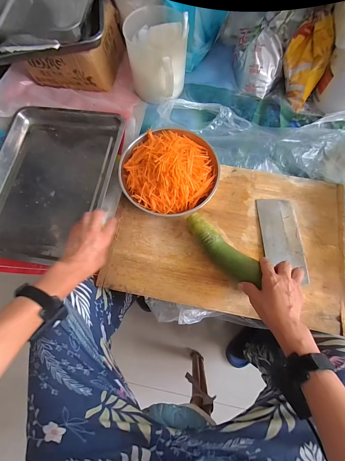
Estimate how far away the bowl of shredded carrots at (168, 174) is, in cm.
59.0
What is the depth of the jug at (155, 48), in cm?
65.5
